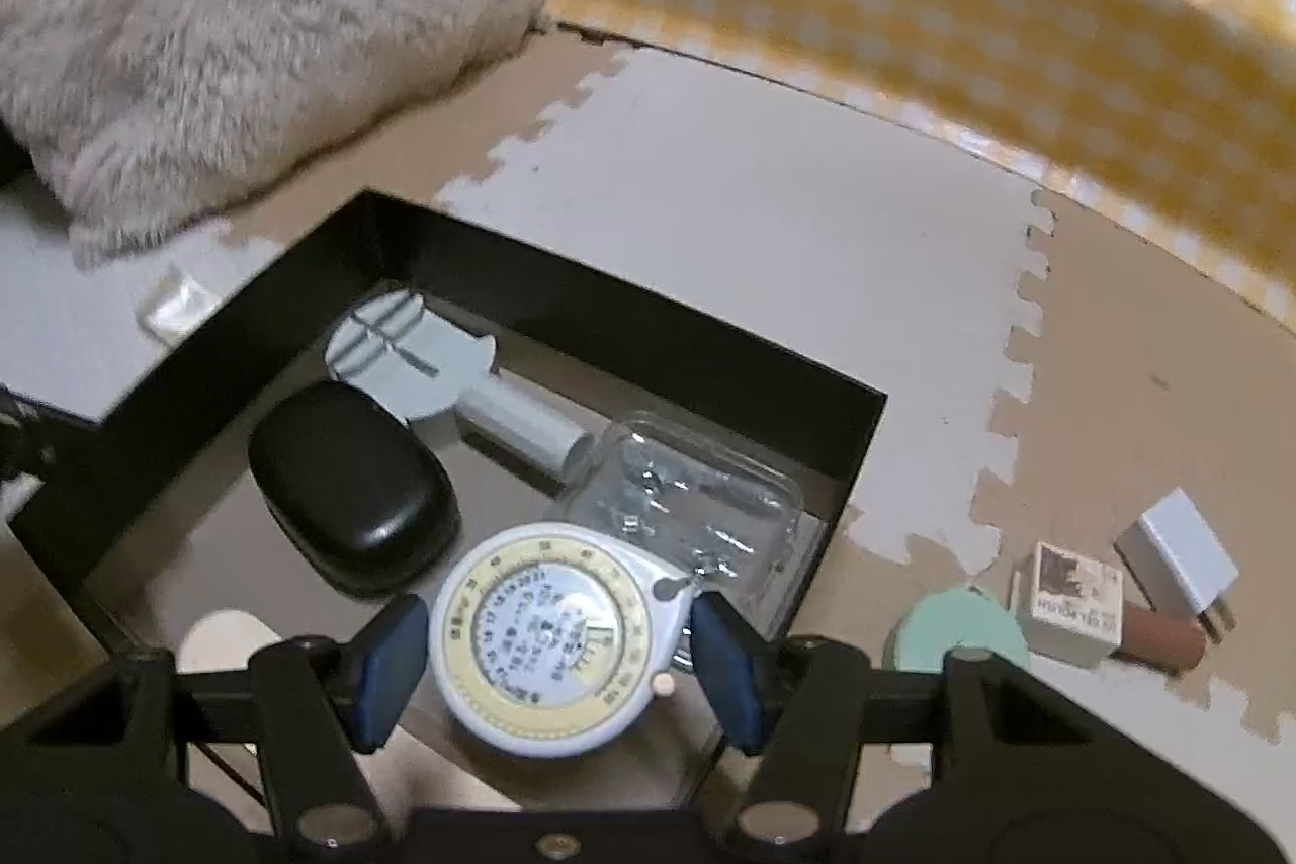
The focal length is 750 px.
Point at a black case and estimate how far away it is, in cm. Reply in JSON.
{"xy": [352, 500], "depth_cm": 22.3}
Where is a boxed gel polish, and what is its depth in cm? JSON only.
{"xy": [1075, 601], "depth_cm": 20.2}
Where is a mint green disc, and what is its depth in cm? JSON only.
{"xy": [959, 626], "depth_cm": 21.0}
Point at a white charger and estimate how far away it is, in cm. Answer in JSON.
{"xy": [1182, 545], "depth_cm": 20.9}
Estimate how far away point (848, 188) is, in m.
0.371
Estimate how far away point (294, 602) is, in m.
0.234
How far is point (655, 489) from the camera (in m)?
0.252
